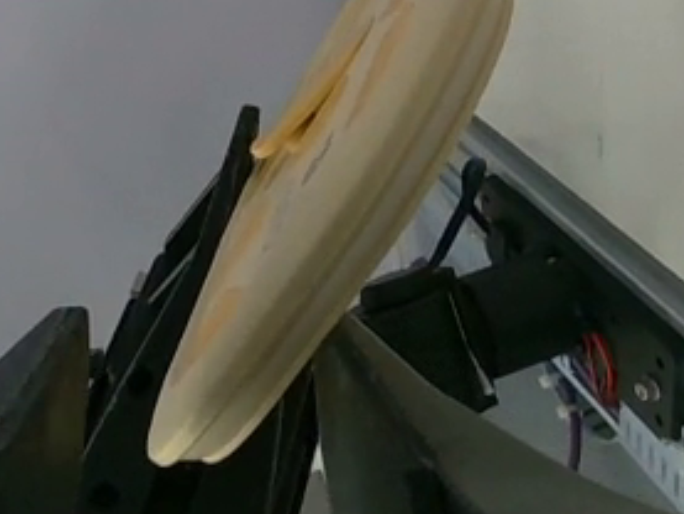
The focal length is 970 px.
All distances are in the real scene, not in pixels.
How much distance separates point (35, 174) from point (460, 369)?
1.324 feet

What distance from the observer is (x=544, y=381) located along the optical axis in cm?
68.3

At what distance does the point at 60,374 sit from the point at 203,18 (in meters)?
0.663

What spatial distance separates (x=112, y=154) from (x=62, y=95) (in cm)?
6.8

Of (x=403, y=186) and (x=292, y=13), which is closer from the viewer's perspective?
(x=403, y=186)

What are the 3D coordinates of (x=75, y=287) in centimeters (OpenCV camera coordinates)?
(-23.5, 2.7, 83.4)

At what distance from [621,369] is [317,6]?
0.380 meters

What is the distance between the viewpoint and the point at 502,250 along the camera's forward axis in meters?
0.646

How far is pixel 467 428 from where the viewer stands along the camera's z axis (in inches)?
3.86

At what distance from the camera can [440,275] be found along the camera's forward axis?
1.781 feet

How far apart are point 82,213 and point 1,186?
0.240ft

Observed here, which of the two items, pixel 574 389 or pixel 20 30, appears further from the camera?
pixel 20 30

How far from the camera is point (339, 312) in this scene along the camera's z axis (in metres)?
0.133

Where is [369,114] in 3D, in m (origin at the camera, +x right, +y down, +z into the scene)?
(0.003, -0.018, 0.125)

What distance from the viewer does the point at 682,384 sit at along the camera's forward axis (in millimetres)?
508

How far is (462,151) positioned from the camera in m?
0.681

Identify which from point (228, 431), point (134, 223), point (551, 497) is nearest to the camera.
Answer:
point (551, 497)

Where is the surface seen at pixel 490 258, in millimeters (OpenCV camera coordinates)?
(99, 0, 682)

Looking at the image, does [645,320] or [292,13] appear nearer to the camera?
[645,320]

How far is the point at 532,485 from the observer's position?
0.082 m

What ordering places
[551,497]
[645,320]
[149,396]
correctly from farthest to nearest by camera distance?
1. [645,320]
2. [149,396]
3. [551,497]

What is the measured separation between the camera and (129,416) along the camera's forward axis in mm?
265

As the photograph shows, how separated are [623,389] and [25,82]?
0.472 m
